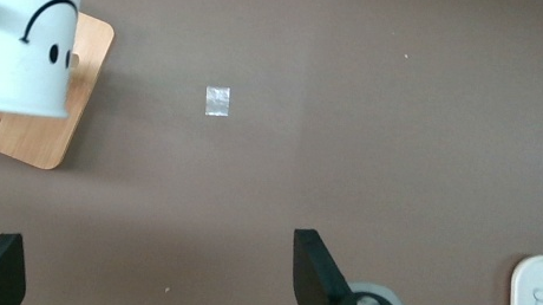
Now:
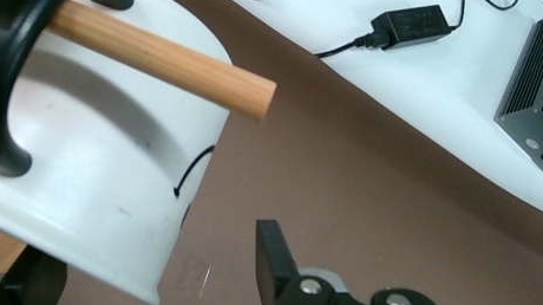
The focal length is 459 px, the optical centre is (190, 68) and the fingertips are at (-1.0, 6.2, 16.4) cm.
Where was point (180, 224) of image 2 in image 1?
[49, 60]
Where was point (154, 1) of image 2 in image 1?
out of view
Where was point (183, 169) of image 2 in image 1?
[24, 23]
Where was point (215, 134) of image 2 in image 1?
out of view
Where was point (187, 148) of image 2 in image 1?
[20, 8]
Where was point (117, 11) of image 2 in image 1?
out of view
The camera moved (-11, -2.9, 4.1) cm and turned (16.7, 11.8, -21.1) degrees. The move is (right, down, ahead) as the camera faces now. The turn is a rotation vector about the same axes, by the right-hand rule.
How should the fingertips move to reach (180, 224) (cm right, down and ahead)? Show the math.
Match in image 1: (49, 60)
Lens distortion: small
With the camera's turn undone = (49, 60) rotated by (-16.7, -11.8, 21.1) degrees = (-78, 124)
Parallax in x = -78 − 180 = -258 px
Pixels from centre = -78 − 190 = -268 px
Depth = (focal length × move right − pixels from centre × move ahead) / parallax = (459 × (-11) − (-268) × 4.1) / (-258) = (-5049 − (-1098.8)) / (-258) = -3950.2 / (-258) = 15.3 cm
Right of the camera = (x − centre x) × depth / focal length = (180 − 190) × 15.3 / 459 = -0.3 cm
Down from the camera = (y − centre y) × depth / focal length = (224 − 68) × 15.3 / 459 = 5.2 cm
From the fingertips = (right, down, depth) − fingertips = (-0.3, 5.2, 15.3) − (-1.0, 6.2, 16.4) = (0.7, -1.0, -1.1) cm
Between the fingers? maybe
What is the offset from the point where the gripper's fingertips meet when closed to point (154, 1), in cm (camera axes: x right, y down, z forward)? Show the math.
Match in image 1: out of view, so can't triangulate
Depth by eye ≈ 15.4 cm
Right of the camera = (x − centre x) × depth / focal length = (154 − 190) × 15.4 / 459 = -1.2 cm
Down from the camera = (y − centre y) × depth / focal length = (1 − 68) × 15.4 / 459 = -2.2 cm
From the fingertips = (right, down, depth) − fingertips = (-1.2, -2.2, 15.4) − (-1.0, 6.2, 16.4) = (-0.2, -8.4, -1.0) cm
Between the fingers? no
